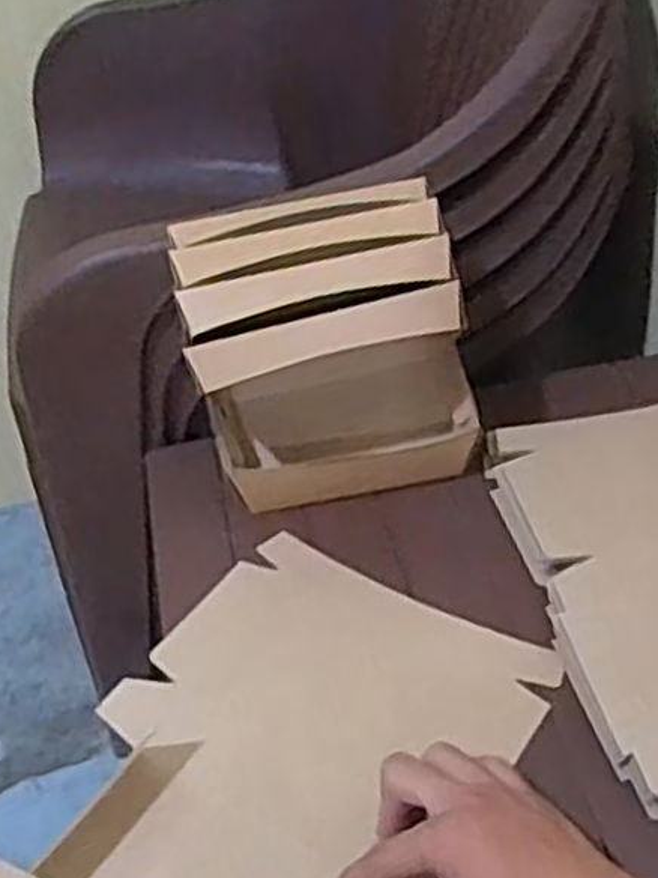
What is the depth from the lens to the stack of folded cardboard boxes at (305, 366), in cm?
75.1
